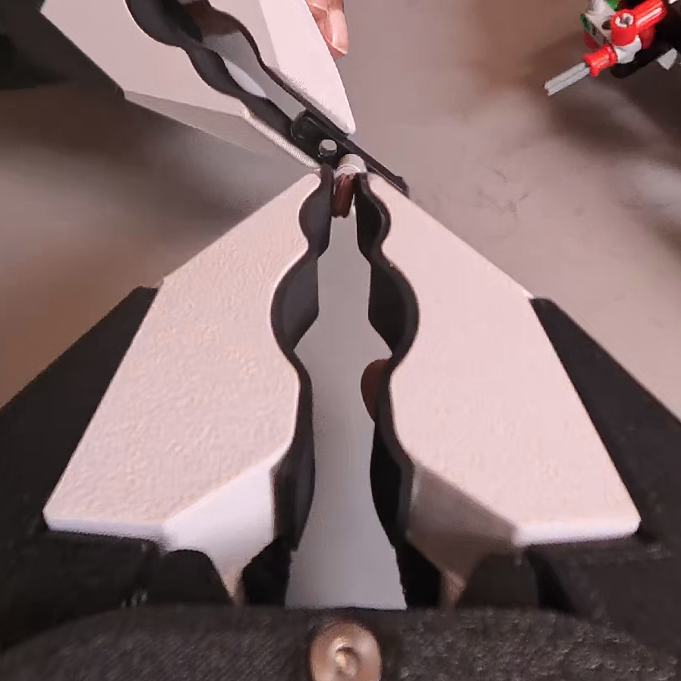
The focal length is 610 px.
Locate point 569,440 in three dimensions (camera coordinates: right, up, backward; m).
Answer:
(0.027, -0.011, -0.075)

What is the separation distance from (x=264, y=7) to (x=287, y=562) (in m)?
0.15

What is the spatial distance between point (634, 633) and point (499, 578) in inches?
0.48

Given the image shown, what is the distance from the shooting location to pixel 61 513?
69 millimetres

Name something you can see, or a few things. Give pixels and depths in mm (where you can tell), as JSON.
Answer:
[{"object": "grey connector", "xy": [351, 164]}, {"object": "table", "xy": [532, 203], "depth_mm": 207}]

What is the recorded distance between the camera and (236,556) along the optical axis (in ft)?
0.25

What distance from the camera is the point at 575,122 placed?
0.711 feet

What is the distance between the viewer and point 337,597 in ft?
0.57

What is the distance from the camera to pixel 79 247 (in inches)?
9.68

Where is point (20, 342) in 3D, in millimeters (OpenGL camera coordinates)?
(-118, 2, -233)

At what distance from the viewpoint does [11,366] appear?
0.23 metres

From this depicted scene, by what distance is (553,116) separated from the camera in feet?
0.72

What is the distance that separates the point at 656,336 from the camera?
180mm
